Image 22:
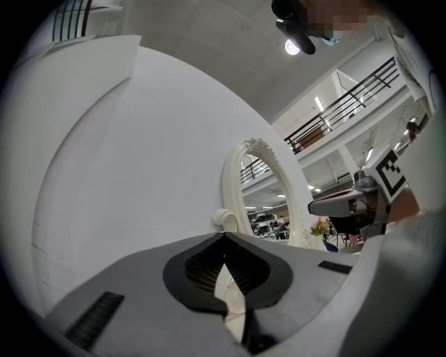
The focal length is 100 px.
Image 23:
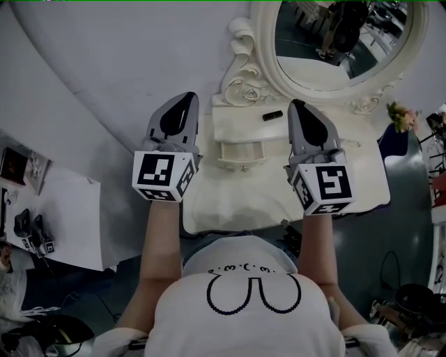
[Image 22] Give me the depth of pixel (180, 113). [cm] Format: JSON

{"value_cm": 43.1}

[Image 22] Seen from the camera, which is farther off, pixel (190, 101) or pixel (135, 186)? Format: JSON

{"value": "pixel (190, 101)"}

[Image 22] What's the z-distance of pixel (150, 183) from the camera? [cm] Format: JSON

{"value_cm": 25.4}

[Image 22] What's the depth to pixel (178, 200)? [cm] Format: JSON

{"value_cm": 27.9}

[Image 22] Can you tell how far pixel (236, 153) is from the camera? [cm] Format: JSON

{"value_cm": 44.7}

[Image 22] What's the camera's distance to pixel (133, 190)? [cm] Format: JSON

{"value_cm": 22.0}

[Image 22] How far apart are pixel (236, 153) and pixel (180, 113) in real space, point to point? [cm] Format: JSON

{"value_cm": 32.7}

